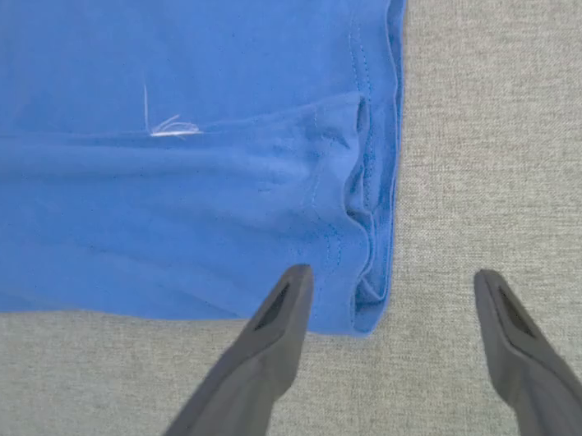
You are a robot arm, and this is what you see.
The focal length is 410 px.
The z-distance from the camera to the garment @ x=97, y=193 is 21.0 centimeters.
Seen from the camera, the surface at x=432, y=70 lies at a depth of 15.7 centimeters.
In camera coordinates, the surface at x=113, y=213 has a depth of 20.6 centimeters.
